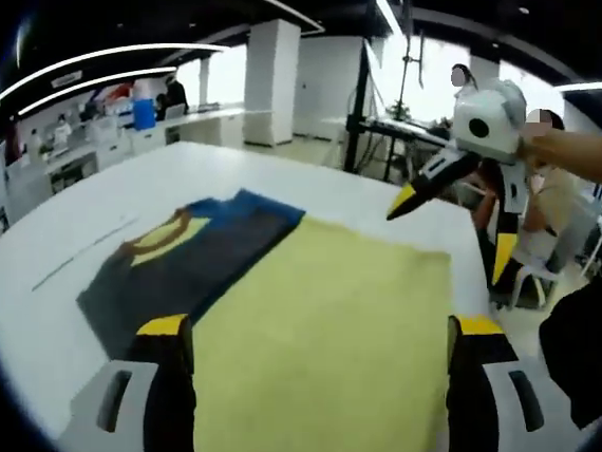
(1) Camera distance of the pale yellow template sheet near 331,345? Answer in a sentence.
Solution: The distance from the camera to the pale yellow template sheet near 331,345 is 17.8 cm.
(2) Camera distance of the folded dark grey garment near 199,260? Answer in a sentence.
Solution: The distance from the camera to the folded dark grey garment near 199,260 is 25.8 cm.
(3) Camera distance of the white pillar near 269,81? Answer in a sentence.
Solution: The distance from the camera to the white pillar near 269,81 is 360.8 cm.
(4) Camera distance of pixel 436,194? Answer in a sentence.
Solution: The distance from the camera to pixel 436,194 is 22.5 cm.
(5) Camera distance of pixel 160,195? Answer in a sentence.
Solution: The distance from the camera to pixel 160,195 is 42.1 cm.
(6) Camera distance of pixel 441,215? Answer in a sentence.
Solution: The distance from the camera to pixel 441,215 is 39.8 cm.
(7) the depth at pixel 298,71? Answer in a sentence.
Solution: The distance from the camera to pixel 298,71 is 430.3 cm.
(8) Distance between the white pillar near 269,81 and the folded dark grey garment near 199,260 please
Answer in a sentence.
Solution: In the real scene, the white pillar near 269,81 and the folded dark grey garment near 199,260 are separated by 437.6 cm, point to point.
